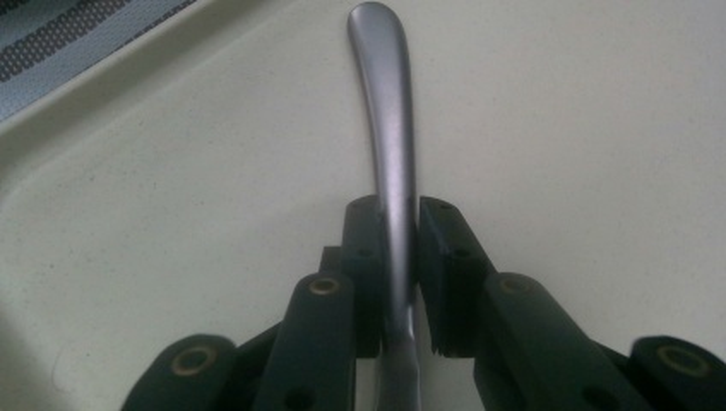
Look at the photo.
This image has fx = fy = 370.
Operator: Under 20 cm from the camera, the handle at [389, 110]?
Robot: yes
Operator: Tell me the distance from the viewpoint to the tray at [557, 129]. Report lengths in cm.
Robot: 12.8 cm
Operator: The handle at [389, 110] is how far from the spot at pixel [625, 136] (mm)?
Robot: 89 mm
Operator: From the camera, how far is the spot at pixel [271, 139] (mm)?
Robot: 118 mm
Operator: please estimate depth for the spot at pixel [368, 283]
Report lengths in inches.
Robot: 2.9 in
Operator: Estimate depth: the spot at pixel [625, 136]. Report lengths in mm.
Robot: 129 mm
